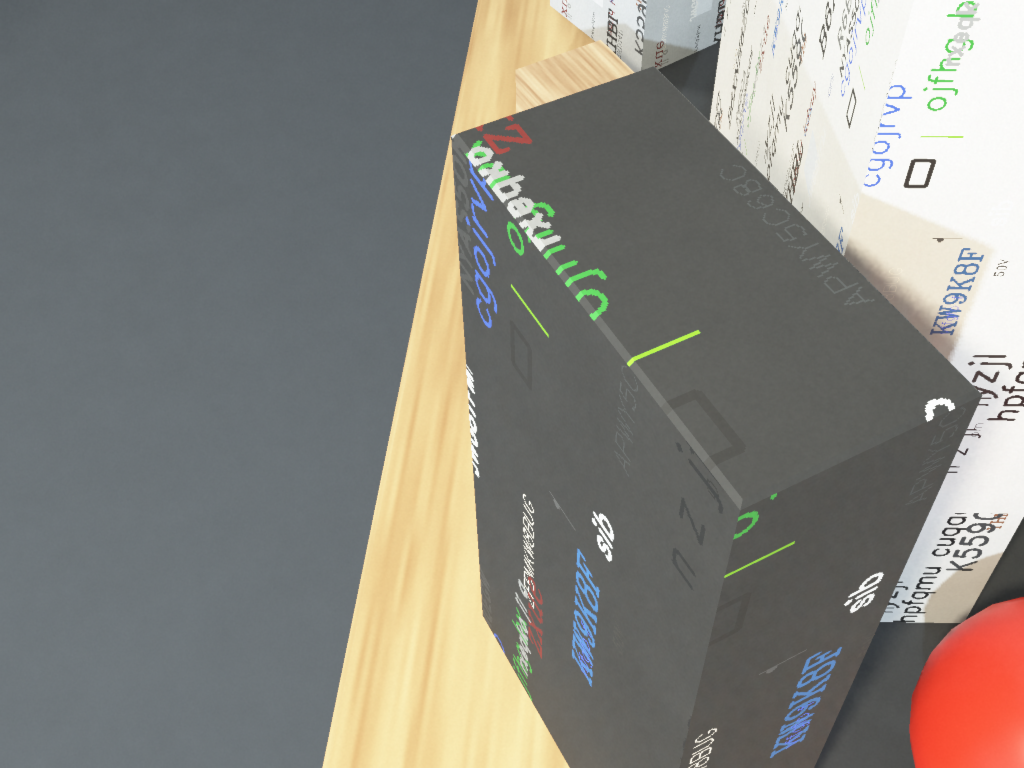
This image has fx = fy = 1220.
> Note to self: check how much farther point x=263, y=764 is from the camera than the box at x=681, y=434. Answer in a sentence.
Point x=263, y=764 is more remote from the camera than the box at x=681, y=434 by 105.9cm.
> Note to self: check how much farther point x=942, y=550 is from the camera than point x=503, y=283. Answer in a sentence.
Point x=942, y=550 is more remote from the camera than point x=503, y=283 by 8.7cm.
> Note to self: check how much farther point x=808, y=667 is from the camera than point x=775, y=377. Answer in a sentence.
Point x=808, y=667 is more remote from the camera than point x=775, y=377 by 4.4cm.
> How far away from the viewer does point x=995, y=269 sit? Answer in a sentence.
Point x=995, y=269 lies at roughly 21.4cm from the camera.
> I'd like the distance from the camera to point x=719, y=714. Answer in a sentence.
Along the camera's viewing axis, point x=719, y=714 is 20.0cm out.
